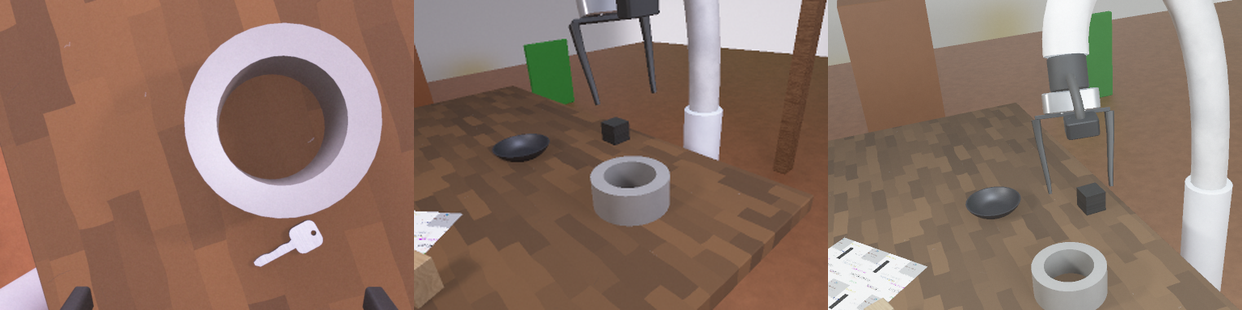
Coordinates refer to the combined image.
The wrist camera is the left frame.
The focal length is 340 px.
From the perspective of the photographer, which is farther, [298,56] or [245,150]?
[245,150]

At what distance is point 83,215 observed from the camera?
0.843 feet

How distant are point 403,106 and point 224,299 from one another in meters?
0.189

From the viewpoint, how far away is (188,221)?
0.828 ft

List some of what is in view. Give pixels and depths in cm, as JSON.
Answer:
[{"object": "key", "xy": [296, 241], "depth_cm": 24.4}]

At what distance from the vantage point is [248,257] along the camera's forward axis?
0.820 ft

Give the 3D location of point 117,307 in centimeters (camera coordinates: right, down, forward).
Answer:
(-6.7, 11.3, 25.6)

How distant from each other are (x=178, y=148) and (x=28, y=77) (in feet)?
0.414

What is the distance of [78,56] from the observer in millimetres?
256

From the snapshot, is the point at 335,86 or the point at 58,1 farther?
the point at 58,1

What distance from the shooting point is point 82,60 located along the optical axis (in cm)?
25.6

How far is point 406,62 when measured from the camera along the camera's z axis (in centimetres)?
24.2

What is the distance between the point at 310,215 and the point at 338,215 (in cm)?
1.9

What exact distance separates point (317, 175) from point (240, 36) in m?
0.093

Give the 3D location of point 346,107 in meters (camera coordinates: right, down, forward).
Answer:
(0.081, -0.028, 0.200)

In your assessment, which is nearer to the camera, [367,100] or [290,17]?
[367,100]

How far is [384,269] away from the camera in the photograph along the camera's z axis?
0.801 feet

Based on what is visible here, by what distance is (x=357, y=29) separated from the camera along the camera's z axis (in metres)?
0.244
